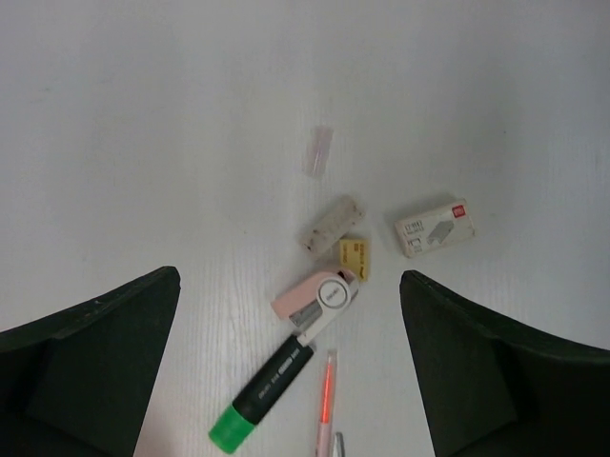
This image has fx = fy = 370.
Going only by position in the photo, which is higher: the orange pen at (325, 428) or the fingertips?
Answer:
The fingertips
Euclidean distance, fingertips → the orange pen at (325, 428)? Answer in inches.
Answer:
Roughly 7.9 in
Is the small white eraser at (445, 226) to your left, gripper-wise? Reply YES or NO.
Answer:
NO
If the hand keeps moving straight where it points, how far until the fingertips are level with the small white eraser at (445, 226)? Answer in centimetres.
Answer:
Roughly 9.9 cm
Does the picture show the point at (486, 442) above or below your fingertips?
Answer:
Below
